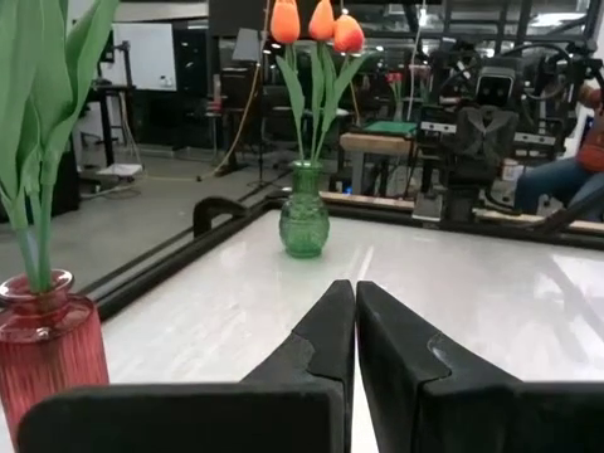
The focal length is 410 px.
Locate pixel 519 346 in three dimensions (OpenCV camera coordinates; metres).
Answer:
(0.220, 0.122, 0.402)

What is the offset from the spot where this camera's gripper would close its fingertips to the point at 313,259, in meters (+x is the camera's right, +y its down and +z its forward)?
(0.004, 0.029, 0.487)

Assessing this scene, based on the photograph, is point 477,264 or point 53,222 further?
point 53,222

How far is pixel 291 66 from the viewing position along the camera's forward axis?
483 mm

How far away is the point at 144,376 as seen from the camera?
0.352 metres

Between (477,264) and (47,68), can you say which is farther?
(477,264)

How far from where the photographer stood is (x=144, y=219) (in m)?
3.426

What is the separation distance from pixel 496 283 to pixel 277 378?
545 mm

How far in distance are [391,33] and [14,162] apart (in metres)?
4.981

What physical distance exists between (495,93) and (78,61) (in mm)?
529

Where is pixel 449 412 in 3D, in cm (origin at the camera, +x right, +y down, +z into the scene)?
(1.8, 2.2, 4.8)

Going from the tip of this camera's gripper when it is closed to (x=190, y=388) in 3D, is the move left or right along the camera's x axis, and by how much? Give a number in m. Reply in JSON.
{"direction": "left", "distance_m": 0.024}

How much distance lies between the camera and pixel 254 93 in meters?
4.454

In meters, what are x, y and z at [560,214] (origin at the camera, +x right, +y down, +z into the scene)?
(0.437, -0.020, 0.670)

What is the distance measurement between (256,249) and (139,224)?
2964 mm

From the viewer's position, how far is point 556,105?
56.2 centimetres

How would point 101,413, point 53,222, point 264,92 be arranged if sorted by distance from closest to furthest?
point 101,413 → point 53,222 → point 264,92

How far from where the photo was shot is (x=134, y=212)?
3.595 meters

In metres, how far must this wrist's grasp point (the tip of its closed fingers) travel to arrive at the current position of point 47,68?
0.165

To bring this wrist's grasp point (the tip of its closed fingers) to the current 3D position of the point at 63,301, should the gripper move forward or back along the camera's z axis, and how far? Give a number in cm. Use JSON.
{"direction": "forward", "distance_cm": 11.8}

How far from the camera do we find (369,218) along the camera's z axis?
773mm

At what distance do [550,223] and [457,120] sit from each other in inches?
11.09

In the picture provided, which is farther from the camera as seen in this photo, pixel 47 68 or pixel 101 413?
pixel 47 68

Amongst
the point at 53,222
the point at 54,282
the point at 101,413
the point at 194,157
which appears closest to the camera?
the point at 101,413

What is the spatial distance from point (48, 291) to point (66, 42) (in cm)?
12.7

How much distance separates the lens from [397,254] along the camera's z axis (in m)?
0.619

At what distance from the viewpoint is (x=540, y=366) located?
14.67 inches
